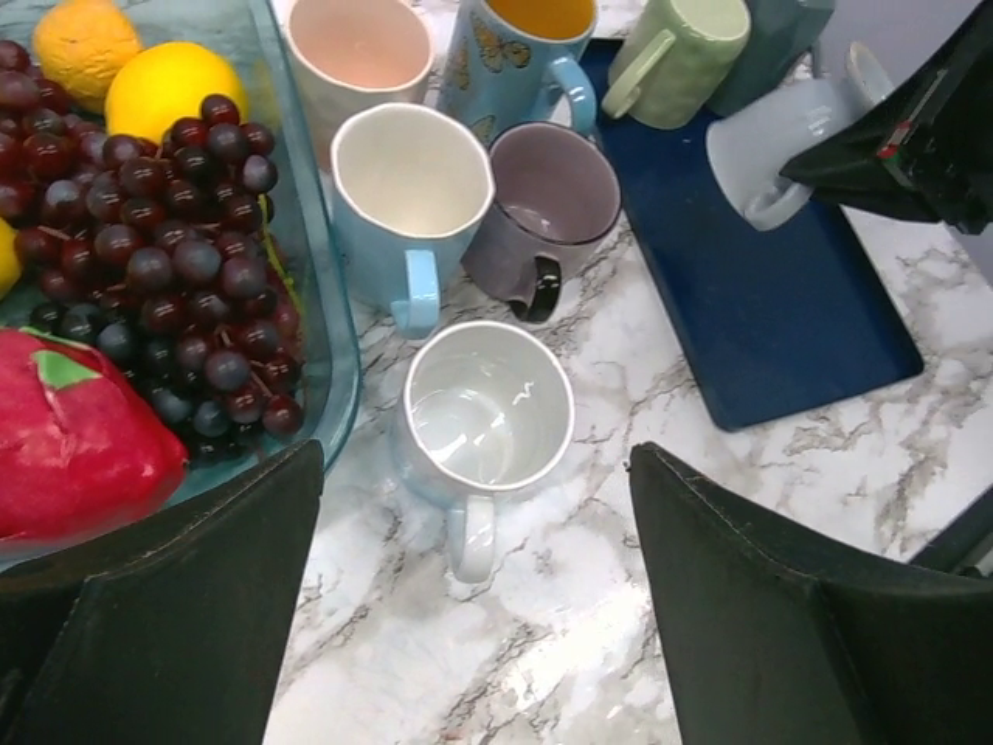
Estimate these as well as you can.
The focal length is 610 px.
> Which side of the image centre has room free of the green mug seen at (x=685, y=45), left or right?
left
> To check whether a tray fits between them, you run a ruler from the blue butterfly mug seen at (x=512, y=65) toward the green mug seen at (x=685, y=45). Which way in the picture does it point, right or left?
right
